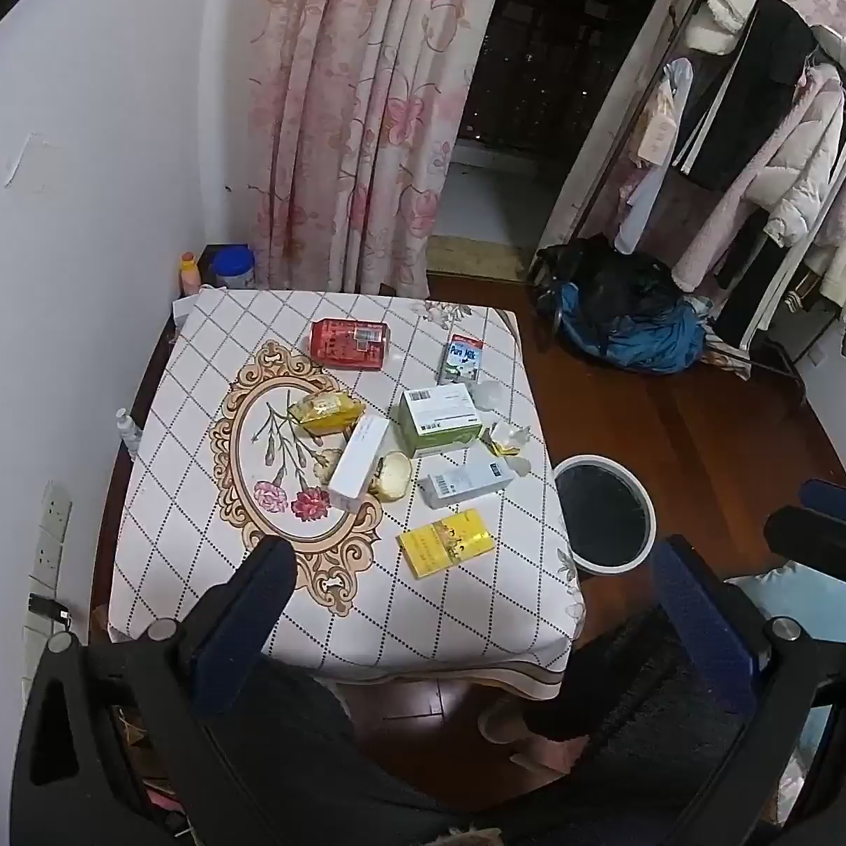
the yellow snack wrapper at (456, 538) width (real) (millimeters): 53
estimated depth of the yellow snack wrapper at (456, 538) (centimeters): 47
